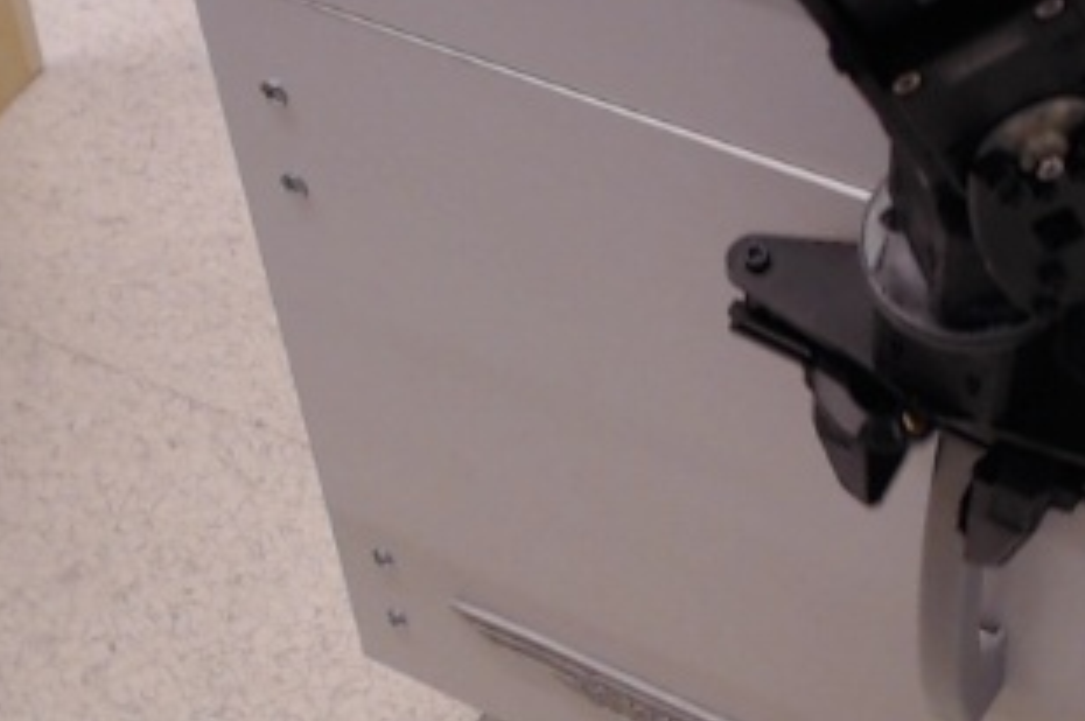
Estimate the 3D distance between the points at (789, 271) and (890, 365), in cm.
3.2
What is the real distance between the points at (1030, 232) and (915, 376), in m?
0.083
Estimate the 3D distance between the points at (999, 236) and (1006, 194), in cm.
1.3
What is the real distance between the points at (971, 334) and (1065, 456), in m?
0.052
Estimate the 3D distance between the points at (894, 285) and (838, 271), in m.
0.054
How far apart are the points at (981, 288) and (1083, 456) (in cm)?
6.2
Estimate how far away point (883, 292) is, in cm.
38.0
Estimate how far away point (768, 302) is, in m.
0.431
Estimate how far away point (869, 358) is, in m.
0.424
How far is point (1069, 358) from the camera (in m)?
0.422
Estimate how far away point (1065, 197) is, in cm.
32.9
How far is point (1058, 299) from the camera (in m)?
0.361
